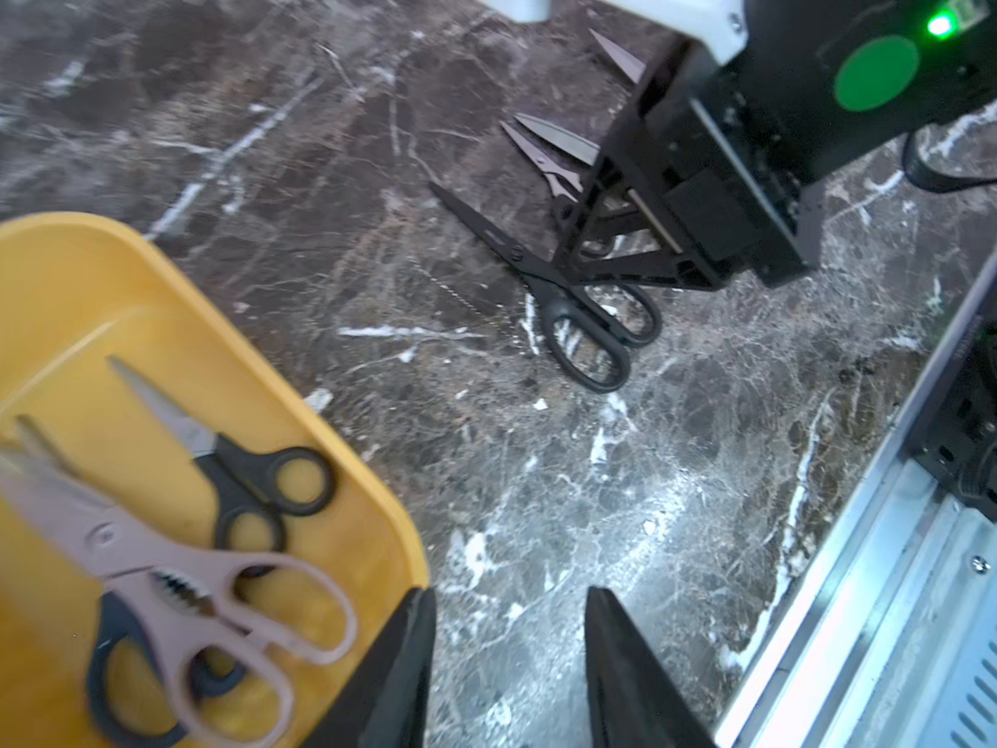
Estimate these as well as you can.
In the gripper frame, how far must I translate up or down so I'm aligned with the black-handled steel scissors @ (566, 302)? A rough figure will do.
Answer: According to the wrist camera, the black-handled steel scissors @ (566, 302) sit relative to the claw's center line at 6 mm up.
If I wanted my jaws lined up with the black-handled steel scissors @ (566, 302), how far would I slide sideways? A rough figure will do.
Answer: To be in line with the black-handled steel scissors @ (566, 302), the fingertips should slide 35 mm right.
Along the gripper's pointing direction, how far is the fingertip plane from the black-handled steel scissors @ (566, 302)? A rough figure will do.
Answer: The axial distance from the jaws to the black-handled steel scissors @ (566, 302) is 189 mm.
